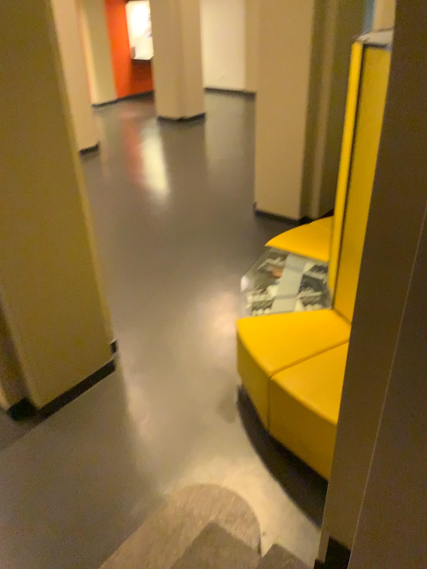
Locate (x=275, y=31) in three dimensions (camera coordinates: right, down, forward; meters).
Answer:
(0.55, -2.17, 4.16)

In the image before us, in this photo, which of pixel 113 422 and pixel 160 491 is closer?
pixel 160 491

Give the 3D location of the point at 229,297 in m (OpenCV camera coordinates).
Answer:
(0.14, 0.16, 3.95)

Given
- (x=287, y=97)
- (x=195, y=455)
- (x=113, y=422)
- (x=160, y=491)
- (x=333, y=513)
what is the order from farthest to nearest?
1. (x=287, y=97)
2. (x=113, y=422)
3. (x=195, y=455)
4. (x=160, y=491)
5. (x=333, y=513)

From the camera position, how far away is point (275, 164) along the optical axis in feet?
15.5

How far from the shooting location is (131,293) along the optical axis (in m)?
4.06

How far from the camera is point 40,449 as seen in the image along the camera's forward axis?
8.77 feet

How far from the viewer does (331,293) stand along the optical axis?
107 inches

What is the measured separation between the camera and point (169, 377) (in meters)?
3.14

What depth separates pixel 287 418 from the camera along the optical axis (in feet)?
7.65

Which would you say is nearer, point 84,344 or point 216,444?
point 216,444

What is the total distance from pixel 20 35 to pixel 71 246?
1050 mm

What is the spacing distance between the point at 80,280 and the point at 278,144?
268 centimetres

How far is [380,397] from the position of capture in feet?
3.46

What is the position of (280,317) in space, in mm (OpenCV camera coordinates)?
(396, 231, 2779)

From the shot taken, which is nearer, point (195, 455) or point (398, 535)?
point (398, 535)

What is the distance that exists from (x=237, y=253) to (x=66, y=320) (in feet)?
7.29

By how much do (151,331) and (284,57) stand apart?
2684 millimetres

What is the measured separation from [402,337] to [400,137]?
1.16 feet

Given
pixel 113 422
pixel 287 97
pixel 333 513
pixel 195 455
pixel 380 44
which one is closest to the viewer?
pixel 333 513

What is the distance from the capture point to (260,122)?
4.63 metres

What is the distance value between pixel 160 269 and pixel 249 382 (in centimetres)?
199

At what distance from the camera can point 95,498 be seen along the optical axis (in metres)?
2.39
